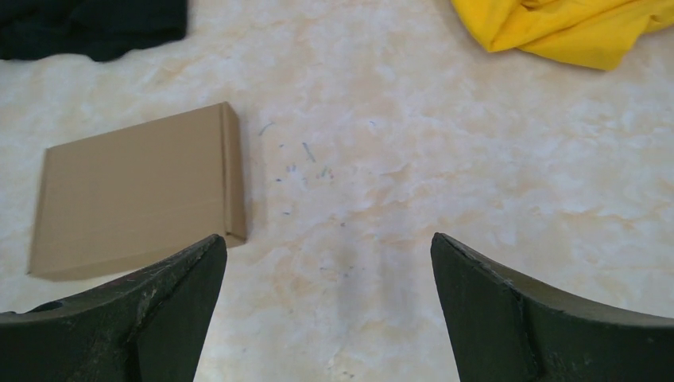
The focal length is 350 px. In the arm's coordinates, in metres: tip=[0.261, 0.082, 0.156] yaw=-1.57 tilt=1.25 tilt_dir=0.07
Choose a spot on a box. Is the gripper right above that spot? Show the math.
Box: at (141, 191)
Spot straight below the gripper: (367, 281)
Gap right in the image: about -0.199 m
Gap up in the image: about 0.079 m
Image right, in the arm's axes = (cos(yaw), sin(yaw)) = (cos(-1.57), sin(-1.57)) = (0.001, -1.000)
Image up, in the arm's axes = (-sin(yaw), cos(yaw)) = (1.000, 0.001)
Move = gap right * image right + gap up * image up = -0.199 * (0.001, -1.000) + 0.079 * (1.000, 0.001) = (0.079, 0.199) m
Target = tip + move = (0.261, 0.082) + (0.079, 0.199) = (0.340, 0.281) m
Length of the move = sqrt(0.079^2 + 0.199^2) = 0.214 m
Lined up (within 0.02 m)? 0.214 >= 0.02, so no
